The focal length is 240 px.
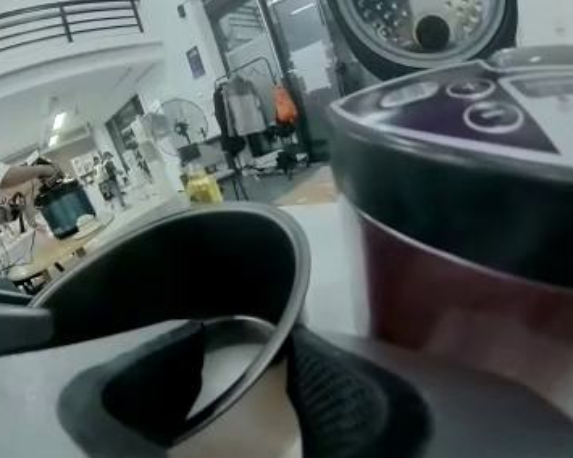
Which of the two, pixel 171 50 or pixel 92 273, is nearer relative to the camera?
pixel 92 273

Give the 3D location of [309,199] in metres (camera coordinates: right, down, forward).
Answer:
(0.220, -0.284, 2.344)

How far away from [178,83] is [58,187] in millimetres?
3352

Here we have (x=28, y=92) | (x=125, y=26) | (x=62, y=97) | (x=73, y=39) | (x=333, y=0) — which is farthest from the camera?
(x=62, y=97)

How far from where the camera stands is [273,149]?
11.917 feet

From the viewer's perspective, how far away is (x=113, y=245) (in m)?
0.162

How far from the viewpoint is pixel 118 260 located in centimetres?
16.5

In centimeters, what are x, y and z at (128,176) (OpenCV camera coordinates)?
(-400.4, -130.5, 528.4)

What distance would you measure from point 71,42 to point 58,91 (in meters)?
0.934

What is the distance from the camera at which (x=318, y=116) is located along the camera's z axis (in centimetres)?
290.8

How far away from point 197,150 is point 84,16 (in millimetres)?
4398

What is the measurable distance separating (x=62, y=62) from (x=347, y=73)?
11.897ft

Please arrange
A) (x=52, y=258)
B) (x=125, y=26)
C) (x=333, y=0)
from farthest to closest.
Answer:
(x=125, y=26), (x=52, y=258), (x=333, y=0)

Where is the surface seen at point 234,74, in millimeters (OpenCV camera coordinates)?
(-624, -2017, 2765)

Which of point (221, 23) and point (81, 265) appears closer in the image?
point (81, 265)

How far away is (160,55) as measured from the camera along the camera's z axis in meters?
2.999

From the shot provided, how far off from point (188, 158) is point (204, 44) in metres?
3.493

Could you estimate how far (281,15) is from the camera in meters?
2.306

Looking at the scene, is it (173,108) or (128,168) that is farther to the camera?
(128,168)

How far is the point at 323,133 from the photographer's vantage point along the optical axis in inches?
118.42

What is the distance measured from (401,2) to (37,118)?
583.1cm

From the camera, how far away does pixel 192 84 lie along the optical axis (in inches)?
123.93

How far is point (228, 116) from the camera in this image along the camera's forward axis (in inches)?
113.12
